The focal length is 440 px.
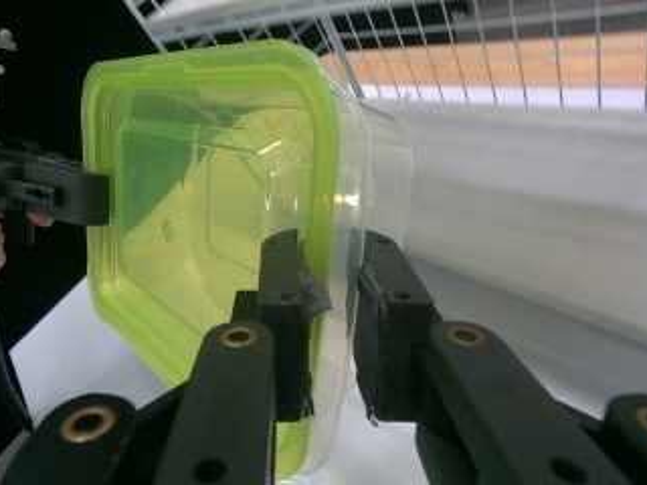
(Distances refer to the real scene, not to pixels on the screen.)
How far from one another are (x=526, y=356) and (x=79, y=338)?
0.428 meters

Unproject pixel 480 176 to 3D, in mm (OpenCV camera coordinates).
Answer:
(115, -49, 334)

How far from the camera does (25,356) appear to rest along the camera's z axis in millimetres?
477

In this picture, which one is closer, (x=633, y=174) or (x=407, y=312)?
(x=407, y=312)

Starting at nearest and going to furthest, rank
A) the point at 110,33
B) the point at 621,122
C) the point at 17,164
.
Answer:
1. the point at 17,164
2. the point at 621,122
3. the point at 110,33

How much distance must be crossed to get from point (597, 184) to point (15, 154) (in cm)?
33.5

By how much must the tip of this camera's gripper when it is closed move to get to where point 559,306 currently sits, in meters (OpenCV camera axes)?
(0.132, 0.029, 0.144)

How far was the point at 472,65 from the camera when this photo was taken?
0.382 meters

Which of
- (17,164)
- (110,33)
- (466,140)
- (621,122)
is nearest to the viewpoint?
(17,164)

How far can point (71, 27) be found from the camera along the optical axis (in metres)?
0.916

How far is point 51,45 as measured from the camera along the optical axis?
901mm

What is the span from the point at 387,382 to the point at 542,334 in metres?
0.214

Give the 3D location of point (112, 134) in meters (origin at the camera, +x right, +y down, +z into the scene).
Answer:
(-0.100, -0.051, 0.199)

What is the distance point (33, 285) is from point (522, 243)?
1.197 m

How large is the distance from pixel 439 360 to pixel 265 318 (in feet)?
0.094

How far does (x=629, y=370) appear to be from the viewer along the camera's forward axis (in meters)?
0.229

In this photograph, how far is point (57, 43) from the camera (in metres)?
0.907

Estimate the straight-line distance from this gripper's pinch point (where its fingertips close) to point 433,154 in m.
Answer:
0.285

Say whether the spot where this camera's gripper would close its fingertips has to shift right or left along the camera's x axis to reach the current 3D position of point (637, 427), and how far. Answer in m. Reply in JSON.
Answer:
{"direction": "right", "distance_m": 0.038}

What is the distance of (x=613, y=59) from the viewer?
12.33 inches

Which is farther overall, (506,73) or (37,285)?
(37,285)

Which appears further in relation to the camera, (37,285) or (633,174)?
(37,285)

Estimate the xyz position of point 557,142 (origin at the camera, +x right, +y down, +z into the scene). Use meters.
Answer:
(0.164, -0.071, 0.322)

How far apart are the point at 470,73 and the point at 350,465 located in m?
0.324

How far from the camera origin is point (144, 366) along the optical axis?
1.253 feet

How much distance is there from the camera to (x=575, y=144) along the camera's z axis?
0.313 m

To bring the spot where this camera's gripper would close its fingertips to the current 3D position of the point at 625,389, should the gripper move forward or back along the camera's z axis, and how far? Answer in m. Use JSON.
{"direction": "forward", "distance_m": 0.112}
